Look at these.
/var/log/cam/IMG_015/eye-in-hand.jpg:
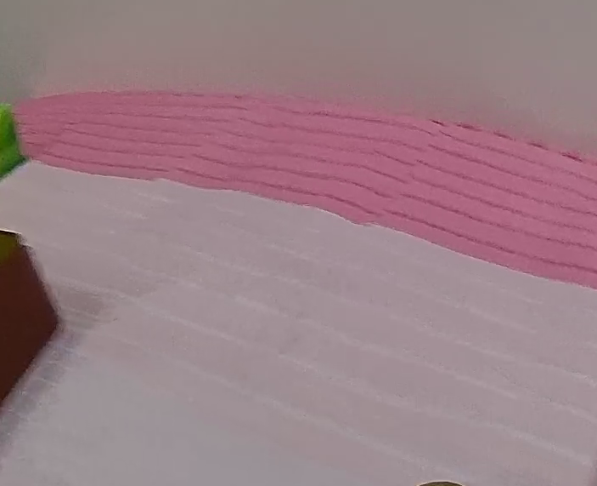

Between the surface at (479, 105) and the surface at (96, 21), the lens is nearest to the surface at (479, 105).
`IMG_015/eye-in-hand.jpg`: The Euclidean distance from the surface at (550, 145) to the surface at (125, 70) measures 44.4 centimeters.
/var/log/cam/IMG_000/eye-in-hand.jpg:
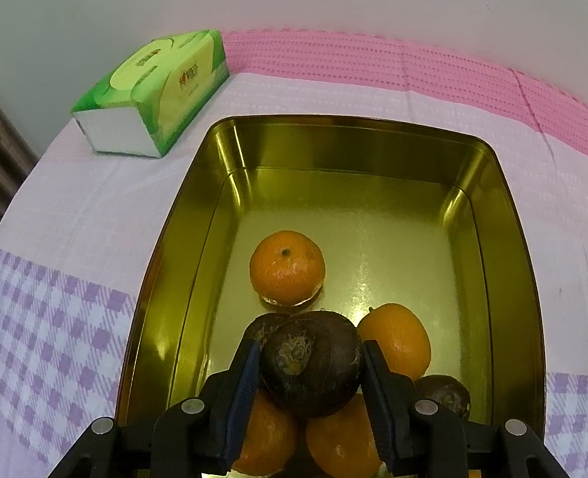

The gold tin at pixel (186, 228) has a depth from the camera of 16.6 centimeters.
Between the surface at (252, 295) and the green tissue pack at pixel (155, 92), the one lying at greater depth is the green tissue pack at pixel (155, 92).
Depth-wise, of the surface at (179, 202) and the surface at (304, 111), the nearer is the surface at (179, 202).
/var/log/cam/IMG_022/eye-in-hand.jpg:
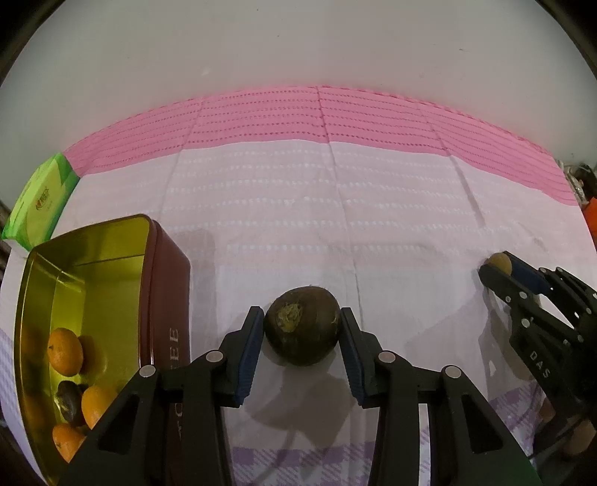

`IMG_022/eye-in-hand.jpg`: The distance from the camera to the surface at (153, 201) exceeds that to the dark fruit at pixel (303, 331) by 7.9 centimeters.
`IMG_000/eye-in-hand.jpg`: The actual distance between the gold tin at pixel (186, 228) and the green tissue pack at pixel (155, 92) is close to 13.5 centimeters.
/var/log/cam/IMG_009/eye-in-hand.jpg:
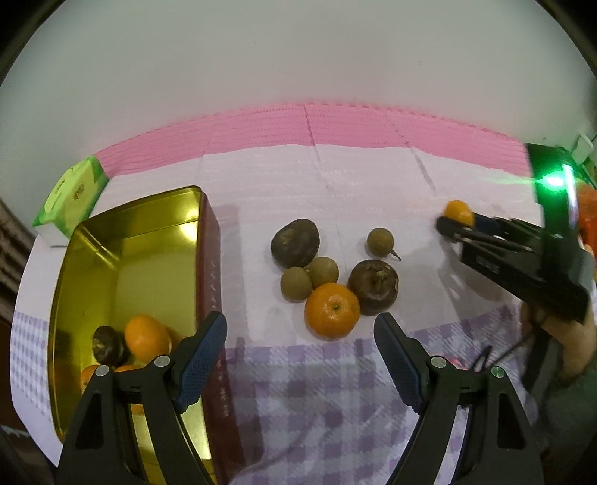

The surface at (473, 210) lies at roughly 23.0 centimeters from the camera.
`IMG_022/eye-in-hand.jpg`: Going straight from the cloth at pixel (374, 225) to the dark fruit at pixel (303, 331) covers 10.3 centimeters.
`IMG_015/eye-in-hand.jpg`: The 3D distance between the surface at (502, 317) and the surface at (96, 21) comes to 53.6 centimeters.
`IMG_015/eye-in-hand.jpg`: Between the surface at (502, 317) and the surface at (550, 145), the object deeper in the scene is the surface at (550, 145).
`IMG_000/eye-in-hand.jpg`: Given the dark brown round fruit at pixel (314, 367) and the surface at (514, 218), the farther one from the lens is the surface at (514, 218).
